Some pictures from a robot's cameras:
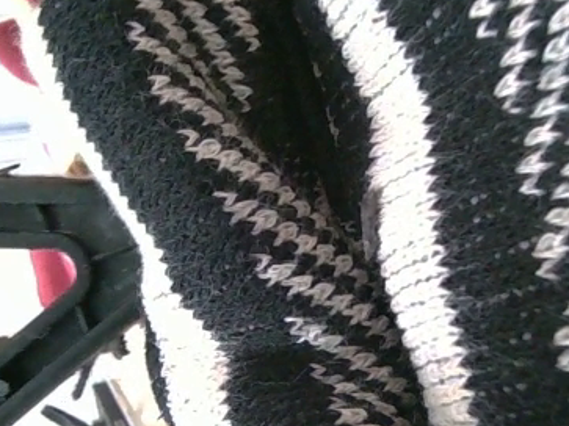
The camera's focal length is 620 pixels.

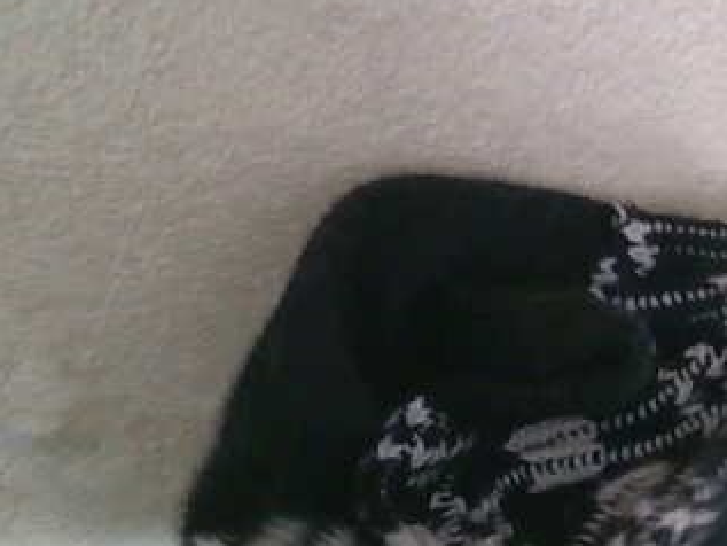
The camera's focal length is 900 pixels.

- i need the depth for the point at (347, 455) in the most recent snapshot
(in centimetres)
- 8.9 centimeters.
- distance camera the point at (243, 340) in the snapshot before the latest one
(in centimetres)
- 7.0 centimeters.
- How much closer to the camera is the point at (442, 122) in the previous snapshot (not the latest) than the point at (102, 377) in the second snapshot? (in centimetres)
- 3.0 centimeters.
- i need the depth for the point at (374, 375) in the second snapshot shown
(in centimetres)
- 9.0 centimeters.
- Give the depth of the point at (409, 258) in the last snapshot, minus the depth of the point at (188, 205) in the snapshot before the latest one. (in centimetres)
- 2.1 centimeters.
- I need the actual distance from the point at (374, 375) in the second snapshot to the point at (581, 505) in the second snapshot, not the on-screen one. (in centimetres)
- 2.4 centimeters.
